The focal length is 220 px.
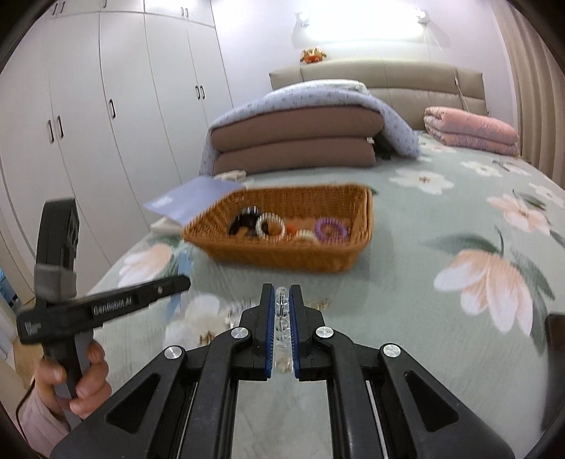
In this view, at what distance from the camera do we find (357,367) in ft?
0.18

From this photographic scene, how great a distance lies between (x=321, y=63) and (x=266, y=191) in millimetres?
1620

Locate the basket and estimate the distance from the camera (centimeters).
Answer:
(283, 252), 26.4 centimeters

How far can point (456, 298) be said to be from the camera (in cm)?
19.0

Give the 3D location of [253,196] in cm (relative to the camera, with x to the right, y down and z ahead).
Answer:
(-5.9, -7.9, 44.0)

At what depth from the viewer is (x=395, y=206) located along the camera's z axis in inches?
15.78

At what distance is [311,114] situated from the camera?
2.086ft

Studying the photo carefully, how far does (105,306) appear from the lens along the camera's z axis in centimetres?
10.1

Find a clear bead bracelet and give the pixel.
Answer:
(281,318)

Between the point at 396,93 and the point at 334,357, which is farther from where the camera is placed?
the point at 396,93

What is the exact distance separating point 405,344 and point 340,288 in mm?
108

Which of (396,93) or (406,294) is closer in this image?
(406,294)

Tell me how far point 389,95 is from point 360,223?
5.230 ft

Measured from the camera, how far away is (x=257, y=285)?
0.29 metres

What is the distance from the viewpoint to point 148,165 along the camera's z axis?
113.2 cm

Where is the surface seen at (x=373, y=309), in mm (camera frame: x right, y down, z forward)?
(102, 84, 218)

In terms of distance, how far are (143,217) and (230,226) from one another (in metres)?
1.09

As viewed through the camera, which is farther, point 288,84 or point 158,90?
point 288,84

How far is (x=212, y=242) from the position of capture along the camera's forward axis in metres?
0.29
